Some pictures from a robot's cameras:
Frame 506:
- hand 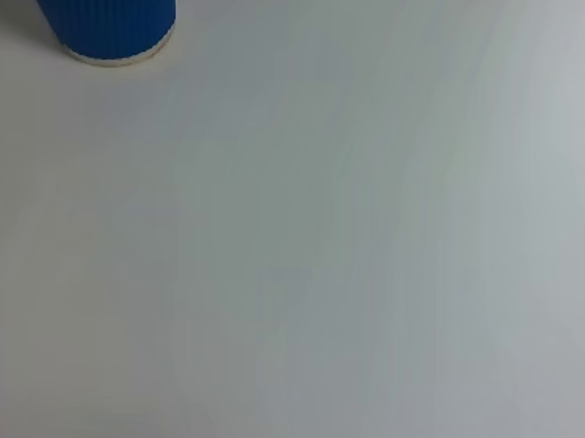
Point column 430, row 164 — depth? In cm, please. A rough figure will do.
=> Approximately 44 centimeters.
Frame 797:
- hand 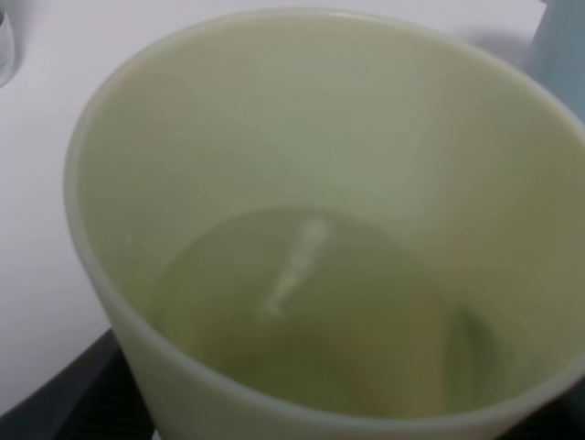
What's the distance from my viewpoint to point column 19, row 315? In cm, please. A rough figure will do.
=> The camera is 19 centimeters from point column 19, row 315.
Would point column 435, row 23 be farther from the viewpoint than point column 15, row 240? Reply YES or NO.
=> YES
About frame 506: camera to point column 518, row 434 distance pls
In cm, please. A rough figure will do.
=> The camera is 37 centimeters from point column 518, row 434.
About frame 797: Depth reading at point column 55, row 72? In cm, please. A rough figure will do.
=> I'd estimate 29 centimeters.
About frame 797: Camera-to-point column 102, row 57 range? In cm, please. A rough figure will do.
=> 31 centimeters, roughly.
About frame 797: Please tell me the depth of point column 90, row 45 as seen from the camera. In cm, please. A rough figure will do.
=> Looks like 32 centimeters.
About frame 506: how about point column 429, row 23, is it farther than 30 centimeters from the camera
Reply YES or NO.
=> YES
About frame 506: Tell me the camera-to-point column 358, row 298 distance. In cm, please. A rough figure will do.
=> Around 40 centimeters.
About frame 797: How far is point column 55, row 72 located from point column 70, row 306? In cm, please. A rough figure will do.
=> Estimated: 15 centimeters.
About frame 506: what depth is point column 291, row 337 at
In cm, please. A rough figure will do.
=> Point column 291, row 337 sits about 39 centimeters away.
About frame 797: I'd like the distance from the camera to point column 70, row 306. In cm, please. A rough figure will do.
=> About 20 centimeters from the camera.
